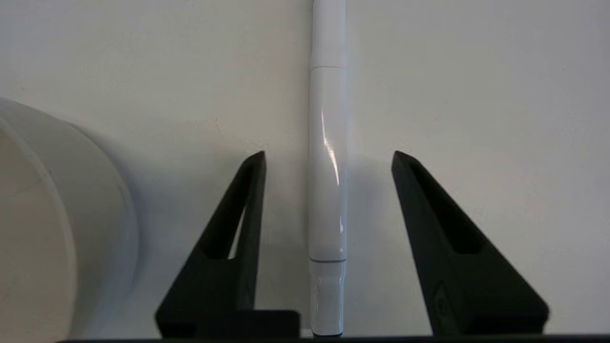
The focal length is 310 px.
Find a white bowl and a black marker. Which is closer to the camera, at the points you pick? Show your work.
White bowl: at (71, 214), depth ≈ 8.4 cm
Black marker: at (328, 167), depth ≈ 13.7 cm
Comparison: 8.4 < 13.7
Closer to the camera: white bowl
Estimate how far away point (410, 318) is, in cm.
14.8
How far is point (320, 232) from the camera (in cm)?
13.4
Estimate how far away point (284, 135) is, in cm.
14.4
